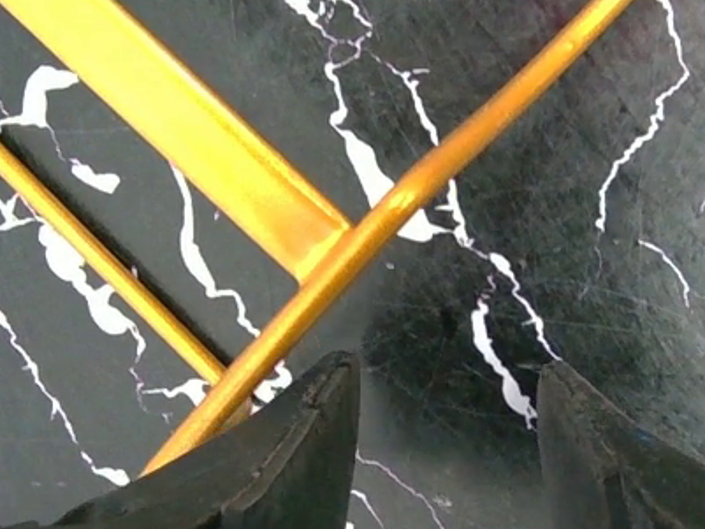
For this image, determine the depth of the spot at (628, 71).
134 millimeters

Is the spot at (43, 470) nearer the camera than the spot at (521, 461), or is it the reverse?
the spot at (521, 461)

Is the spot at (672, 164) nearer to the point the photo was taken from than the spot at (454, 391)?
yes

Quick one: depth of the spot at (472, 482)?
157 millimeters

